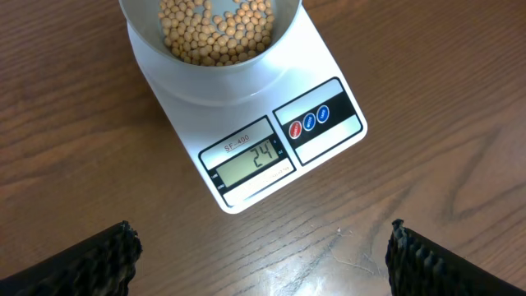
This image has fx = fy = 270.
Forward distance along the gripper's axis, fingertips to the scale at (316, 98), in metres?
0.161 m in the pointing direction.

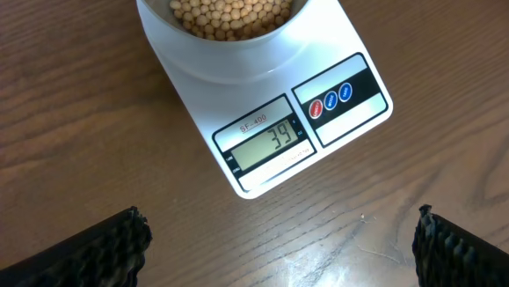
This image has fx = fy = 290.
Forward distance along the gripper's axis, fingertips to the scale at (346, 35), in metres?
0.177 m in the pointing direction.

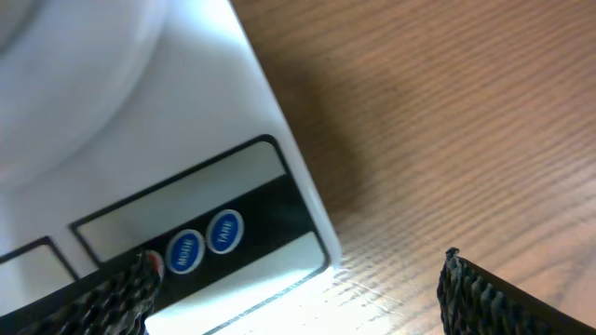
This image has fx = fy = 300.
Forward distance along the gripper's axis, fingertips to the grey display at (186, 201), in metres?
0.011 m in the pointing direction.

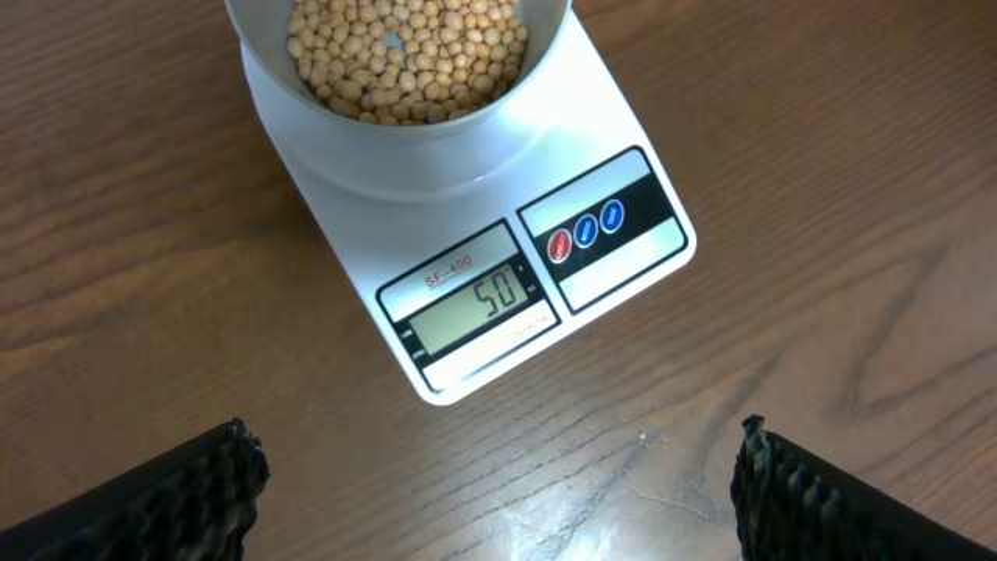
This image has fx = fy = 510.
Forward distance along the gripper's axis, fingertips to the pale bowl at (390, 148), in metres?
0.126 m in the pointing direction.

